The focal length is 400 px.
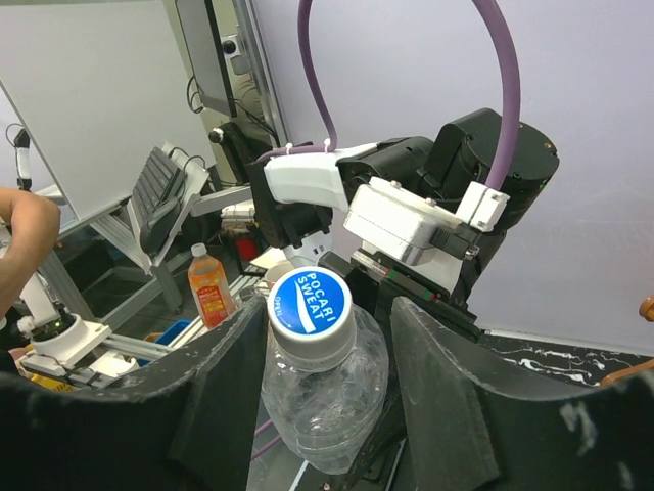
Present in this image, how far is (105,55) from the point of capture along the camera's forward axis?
2.065 metres

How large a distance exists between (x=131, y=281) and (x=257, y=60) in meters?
2.308

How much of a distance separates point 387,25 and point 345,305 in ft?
2.042

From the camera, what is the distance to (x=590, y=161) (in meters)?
0.599

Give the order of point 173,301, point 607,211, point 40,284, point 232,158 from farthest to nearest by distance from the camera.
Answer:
point 173,301 → point 232,158 → point 40,284 → point 607,211

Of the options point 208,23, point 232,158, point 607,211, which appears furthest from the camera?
point 232,158

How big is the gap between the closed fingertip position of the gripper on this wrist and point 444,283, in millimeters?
93

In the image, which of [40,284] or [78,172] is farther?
[78,172]

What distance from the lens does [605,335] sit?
2.346 ft

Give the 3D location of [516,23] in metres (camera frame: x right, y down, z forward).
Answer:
(0.260, -0.318, 0.554)

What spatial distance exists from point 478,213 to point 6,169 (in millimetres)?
3148

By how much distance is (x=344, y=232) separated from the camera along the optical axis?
873 millimetres

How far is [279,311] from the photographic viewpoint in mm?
136

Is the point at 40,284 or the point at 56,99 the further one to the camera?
the point at 56,99

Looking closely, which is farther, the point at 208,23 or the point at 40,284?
the point at 40,284

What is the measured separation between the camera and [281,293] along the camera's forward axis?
0.140 m

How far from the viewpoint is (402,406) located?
232 mm

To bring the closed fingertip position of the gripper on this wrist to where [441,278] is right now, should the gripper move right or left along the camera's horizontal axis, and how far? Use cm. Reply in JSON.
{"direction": "right", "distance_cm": 6.2}

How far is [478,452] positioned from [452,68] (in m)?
0.660

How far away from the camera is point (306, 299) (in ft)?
0.454

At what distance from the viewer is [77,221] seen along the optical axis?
2087 millimetres

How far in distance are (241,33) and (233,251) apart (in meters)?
1.732

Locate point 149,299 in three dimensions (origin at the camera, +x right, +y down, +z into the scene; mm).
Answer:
(-1090, 296, 2395)

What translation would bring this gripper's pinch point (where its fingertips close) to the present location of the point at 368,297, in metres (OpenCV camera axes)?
(0.025, 0.010, 0.096)

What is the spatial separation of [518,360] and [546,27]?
52.3cm

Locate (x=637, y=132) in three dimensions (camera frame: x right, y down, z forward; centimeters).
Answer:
(43.0, -16.5, 55.6)

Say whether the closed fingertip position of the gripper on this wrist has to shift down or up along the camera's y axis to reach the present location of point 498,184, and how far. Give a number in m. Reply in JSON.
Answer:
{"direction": "up", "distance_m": 0.048}
